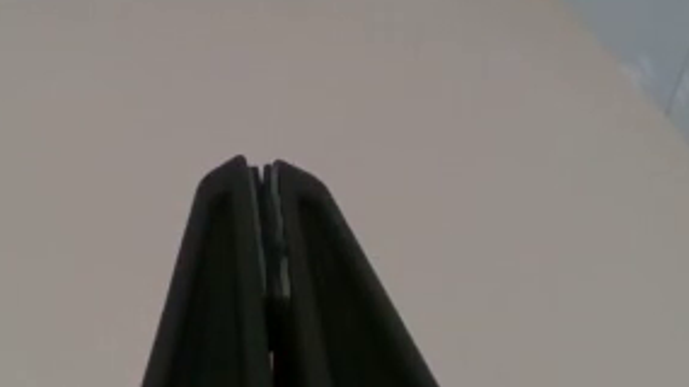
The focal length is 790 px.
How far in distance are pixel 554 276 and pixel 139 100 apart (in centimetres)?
26.4

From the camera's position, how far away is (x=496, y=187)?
451mm

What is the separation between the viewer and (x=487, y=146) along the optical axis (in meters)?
0.48

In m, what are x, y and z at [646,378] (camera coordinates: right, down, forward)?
(0.123, 0.078, 0.356)

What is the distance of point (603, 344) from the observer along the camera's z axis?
36.7 centimetres

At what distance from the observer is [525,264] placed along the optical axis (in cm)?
40.2

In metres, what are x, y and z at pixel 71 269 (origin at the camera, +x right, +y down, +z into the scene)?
(-0.131, 0.037, 0.362)

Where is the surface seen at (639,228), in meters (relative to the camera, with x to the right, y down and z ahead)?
(0.146, 0.018, 0.434)

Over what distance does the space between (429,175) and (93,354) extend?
0.698 ft

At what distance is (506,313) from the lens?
1.231 feet

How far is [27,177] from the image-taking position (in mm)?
408

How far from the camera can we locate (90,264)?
0.36 m

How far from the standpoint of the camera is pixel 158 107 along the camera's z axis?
482 mm

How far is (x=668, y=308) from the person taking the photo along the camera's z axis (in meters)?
0.39
